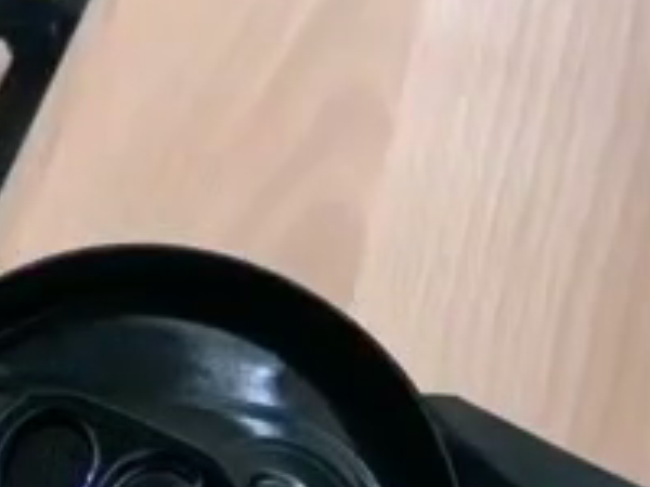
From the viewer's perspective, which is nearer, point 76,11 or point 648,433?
point 648,433

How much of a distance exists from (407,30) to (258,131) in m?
0.065

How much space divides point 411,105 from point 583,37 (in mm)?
66

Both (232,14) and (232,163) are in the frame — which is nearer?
(232,163)

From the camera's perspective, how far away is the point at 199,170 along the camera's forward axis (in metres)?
0.307

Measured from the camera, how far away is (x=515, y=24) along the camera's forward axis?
1.194ft

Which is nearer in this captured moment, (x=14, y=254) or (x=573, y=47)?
(x=14, y=254)

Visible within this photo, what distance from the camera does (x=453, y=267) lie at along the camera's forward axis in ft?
1.023

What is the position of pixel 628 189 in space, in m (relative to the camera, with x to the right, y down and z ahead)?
(0.085, -0.015, 0.340)

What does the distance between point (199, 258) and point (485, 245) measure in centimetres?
22.7

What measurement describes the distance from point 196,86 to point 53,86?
4.4cm

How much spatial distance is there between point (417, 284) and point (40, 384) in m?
0.219

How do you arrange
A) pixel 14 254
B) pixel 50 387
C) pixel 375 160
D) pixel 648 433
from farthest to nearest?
pixel 375 160
pixel 648 433
pixel 14 254
pixel 50 387

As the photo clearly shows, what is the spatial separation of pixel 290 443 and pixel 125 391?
0.015m

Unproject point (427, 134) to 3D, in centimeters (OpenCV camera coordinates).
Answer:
(2.8, -3.2, 33.3)

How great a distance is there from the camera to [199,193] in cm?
30.3

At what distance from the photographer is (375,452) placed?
0.315 ft

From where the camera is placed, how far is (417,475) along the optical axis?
0.096 meters

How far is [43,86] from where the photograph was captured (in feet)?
1.072

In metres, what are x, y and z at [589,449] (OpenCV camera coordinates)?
(0.065, 0.053, 0.294)

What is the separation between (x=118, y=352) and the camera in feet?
0.315

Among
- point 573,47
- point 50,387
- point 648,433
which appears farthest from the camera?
point 573,47

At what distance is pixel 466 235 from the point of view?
31.8 cm
